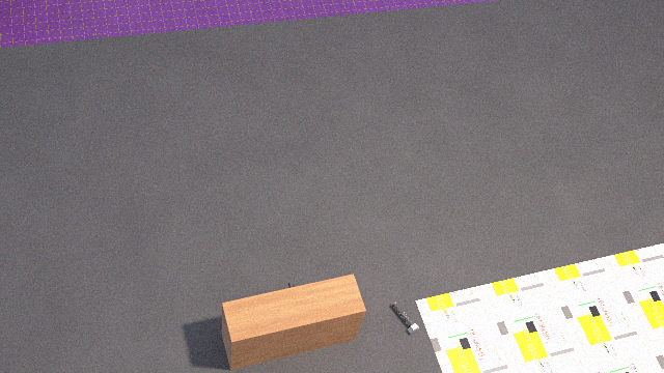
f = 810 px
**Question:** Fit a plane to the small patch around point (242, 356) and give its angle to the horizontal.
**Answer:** 90°

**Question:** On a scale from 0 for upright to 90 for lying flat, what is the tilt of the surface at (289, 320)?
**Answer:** 90°

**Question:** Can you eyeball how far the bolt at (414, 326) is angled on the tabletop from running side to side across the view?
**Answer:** 54°

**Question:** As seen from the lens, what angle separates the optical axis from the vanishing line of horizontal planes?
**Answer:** 57°

